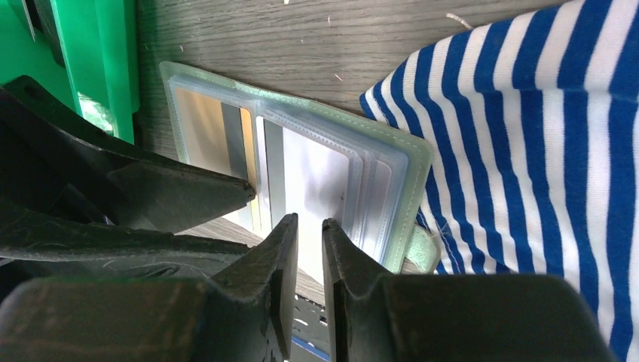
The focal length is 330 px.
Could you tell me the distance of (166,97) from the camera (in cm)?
20.7

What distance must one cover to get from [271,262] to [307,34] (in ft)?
0.298

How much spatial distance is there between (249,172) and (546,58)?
140 mm

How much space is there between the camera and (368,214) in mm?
140

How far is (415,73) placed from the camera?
10.3cm

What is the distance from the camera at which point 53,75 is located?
22.3cm

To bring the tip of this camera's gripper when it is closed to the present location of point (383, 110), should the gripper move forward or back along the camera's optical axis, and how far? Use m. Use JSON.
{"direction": "back", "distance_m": 0.028}

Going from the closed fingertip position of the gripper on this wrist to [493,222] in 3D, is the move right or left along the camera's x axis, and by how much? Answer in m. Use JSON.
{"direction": "right", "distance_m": 0.067}

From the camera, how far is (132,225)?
0.582 feet

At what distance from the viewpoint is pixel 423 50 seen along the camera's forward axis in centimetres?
10.1

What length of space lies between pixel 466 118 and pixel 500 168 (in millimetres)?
20

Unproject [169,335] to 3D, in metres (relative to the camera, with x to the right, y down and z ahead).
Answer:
(-0.014, 0.014, 0.031)

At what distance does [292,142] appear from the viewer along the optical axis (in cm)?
14.6

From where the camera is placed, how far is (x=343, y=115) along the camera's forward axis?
135 mm

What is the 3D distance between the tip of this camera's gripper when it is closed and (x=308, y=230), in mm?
22

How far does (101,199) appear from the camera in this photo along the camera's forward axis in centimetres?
16.6

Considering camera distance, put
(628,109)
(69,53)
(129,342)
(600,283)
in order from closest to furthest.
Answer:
(129,342)
(628,109)
(600,283)
(69,53)

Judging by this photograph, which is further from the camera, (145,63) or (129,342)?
(145,63)

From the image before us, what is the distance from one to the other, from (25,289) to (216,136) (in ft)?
0.506

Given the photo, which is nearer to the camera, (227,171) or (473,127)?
(473,127)

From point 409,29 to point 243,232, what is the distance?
0.179 metres

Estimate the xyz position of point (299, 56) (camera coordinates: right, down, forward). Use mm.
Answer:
(-7, -54, 137)

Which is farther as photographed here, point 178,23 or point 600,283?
point 178,23

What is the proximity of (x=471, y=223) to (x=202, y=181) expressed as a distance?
12.9 cm

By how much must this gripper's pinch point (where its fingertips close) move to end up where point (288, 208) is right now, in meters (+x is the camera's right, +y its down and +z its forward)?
(-0.011, -0.006, 0.023)

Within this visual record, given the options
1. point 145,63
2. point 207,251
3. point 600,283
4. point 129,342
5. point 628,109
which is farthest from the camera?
point 145,63

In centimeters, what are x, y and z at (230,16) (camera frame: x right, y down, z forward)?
(-3.9, -7.6, 14.7)
